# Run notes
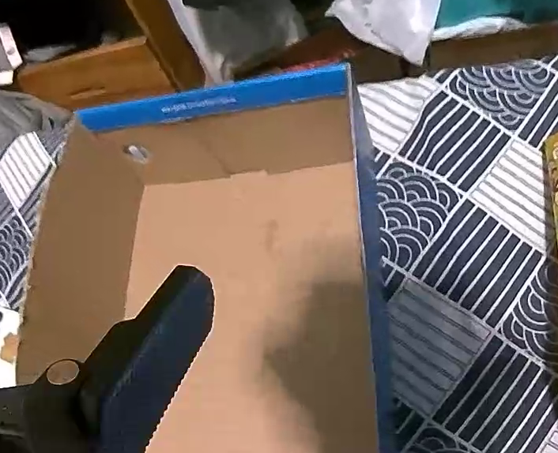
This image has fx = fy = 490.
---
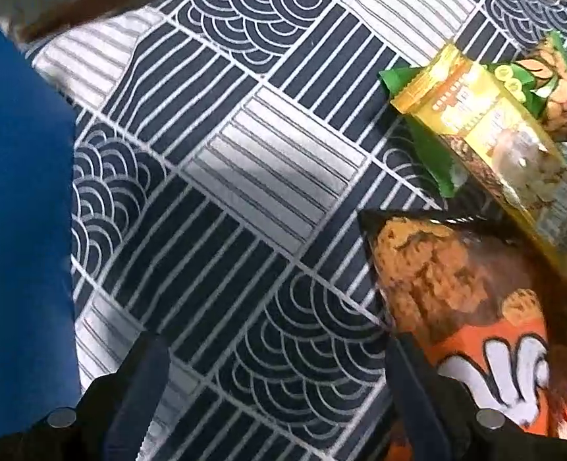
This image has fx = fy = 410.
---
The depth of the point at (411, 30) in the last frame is 8.9 inches.
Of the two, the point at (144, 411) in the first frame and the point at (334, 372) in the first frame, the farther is the point at (334, 372) in the first frame.
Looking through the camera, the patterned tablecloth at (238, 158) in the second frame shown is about 8.0 inches away.
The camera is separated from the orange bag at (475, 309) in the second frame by 5.8 inches.
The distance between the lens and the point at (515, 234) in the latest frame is 6.7 inches.
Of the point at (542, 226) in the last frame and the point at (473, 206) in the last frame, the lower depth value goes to the point at (542, 226) in the last frame.
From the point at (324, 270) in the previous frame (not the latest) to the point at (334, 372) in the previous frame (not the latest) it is 3.0 inches.
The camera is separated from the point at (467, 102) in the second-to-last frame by 14.3 inches.
